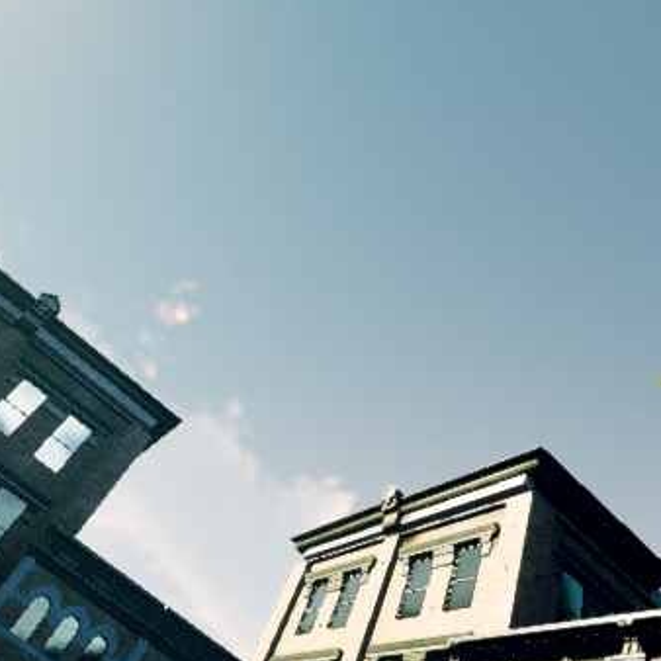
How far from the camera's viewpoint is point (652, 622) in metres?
10.2

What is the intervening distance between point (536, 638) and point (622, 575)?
6.35m

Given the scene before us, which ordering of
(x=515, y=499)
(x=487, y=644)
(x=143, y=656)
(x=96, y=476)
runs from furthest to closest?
(x=96, y=476) → (x=143, y=656) → (x=515, y=499) → (x=487, y=644)

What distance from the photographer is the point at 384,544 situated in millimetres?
19771

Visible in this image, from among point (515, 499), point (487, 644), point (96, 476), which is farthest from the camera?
point (96, 476)

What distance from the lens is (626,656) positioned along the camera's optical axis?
10.00 meters

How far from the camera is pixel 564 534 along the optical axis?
1635 cm

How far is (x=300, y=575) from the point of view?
74.0 ft

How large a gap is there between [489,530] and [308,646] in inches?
286

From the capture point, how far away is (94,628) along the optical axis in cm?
1762

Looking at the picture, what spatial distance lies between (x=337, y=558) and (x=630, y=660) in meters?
13.0

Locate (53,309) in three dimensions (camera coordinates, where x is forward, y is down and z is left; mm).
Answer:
(20806, -663, 9187)

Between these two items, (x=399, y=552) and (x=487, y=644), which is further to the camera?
(x=399, y=552)

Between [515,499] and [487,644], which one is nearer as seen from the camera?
[487,644]

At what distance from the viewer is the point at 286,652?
20092 millimetres

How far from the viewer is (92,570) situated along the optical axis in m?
18.2

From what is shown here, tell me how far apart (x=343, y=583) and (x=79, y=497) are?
8.75 m

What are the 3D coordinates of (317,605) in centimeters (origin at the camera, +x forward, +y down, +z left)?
(2089, 916, 42)

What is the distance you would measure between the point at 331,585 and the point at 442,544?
16.7ft

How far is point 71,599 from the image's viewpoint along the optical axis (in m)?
17.6

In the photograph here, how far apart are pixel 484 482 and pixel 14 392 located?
1469cm

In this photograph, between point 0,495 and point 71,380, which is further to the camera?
point 71,380

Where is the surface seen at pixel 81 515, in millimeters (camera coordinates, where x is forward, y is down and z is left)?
(19136, 5647, 7593)
